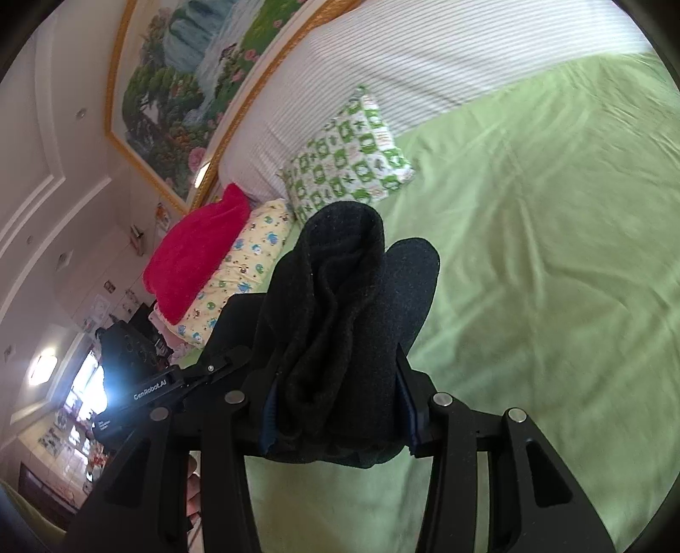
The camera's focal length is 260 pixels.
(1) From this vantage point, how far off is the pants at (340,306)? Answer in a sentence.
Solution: The pants at (340,306) is at a depth of 10.3 cm.
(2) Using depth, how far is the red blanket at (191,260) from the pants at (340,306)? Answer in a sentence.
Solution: From the red blanket at (191,260) to the pants at (340,306) it is 66.9 cm.
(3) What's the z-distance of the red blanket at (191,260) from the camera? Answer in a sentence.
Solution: The estimated depth of the red blanket at (191,260) from the camera is 63.7 cm.
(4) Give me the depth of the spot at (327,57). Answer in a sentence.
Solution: In this image, the depth of the spot at (327,57) is roughly 39.4 cm.
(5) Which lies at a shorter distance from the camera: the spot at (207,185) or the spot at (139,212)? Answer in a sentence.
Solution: Looking at the spot at (207,185) and the spot at (139,212), what sits nearer the lens is the spot at (207,185).
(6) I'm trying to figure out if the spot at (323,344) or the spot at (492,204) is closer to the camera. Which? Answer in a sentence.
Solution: Out of the spot at (323,344) and the spot at (492,204), closest to the camera is the spot at (323,344).
